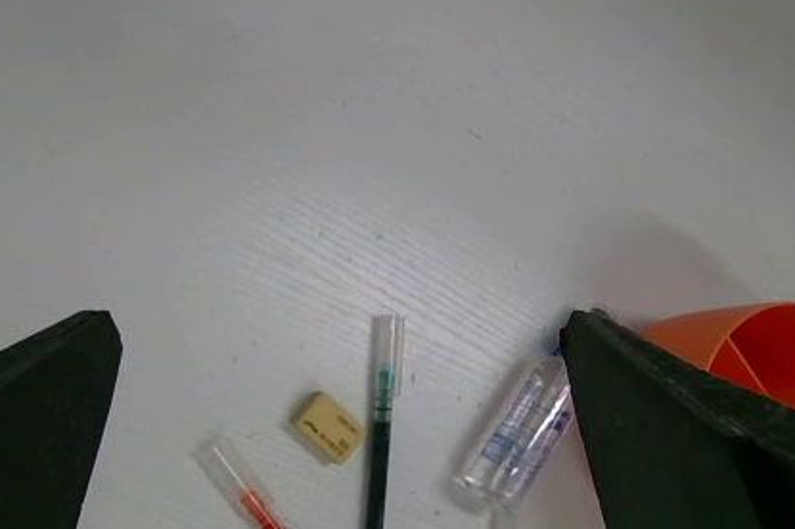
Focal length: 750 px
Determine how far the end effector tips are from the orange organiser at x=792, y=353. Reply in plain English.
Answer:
Distance from the claw tips to the orange organiser at x=792, y=353 is estimated at 37.2 centimetres.
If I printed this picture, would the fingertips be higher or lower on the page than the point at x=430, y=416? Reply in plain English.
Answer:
The fingertips are higher in the picture.
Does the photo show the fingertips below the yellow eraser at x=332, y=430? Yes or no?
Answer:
No.
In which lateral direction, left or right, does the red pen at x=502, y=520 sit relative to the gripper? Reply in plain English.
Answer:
To grasp the red pen at x=502, y=520, the jaws have to slide right.
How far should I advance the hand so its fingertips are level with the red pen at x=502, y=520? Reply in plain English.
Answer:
The forward offset of the red pen at x=502, y=520 from the gripper's fingertips along the approach axis is 5.9 centimetres.
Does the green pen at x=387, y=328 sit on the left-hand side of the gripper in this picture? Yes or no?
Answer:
No
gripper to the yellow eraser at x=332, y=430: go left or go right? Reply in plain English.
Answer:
From the hand's current position, the yellow eraser at x=332, y=430 is to the left.
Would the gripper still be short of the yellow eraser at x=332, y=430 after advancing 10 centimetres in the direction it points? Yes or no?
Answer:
No
